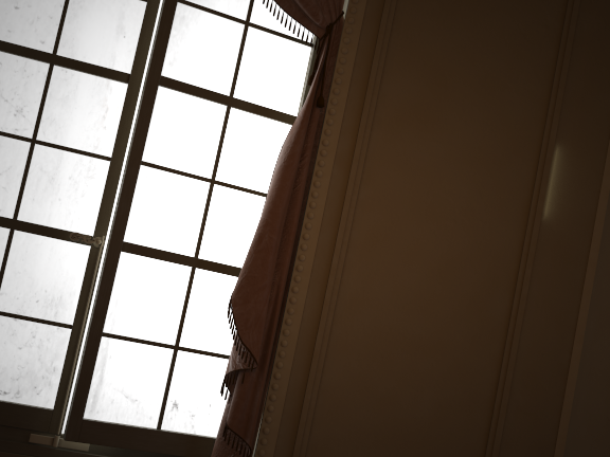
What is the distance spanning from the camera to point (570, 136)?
333 centimetres

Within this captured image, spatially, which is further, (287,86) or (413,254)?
(287,86)

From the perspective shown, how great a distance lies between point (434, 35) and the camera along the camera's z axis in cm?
345

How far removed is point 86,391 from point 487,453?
4.64 ft

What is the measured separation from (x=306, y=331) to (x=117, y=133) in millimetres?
1013

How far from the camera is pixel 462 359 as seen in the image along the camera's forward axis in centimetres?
329

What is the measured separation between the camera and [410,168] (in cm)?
340

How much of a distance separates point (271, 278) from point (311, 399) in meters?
0.45

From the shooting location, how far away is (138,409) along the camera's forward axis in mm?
3400

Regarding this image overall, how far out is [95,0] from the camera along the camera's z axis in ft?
11.5

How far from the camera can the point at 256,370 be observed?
10.7ft

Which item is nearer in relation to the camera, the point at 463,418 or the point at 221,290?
the point at 463,418

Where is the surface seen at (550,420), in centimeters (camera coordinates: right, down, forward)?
(84, 66, 320)

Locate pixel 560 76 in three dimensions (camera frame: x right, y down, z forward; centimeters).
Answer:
(92, -54, 335)

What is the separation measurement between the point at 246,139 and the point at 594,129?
4.20ft

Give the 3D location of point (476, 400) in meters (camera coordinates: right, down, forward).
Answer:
(0.60, 0.60, 3.26)

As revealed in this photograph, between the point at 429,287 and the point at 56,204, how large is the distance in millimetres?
1384

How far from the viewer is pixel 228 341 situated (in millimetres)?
3535

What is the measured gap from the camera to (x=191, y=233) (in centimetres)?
349

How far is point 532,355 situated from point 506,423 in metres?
0.25

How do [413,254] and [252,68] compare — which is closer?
[413,254]
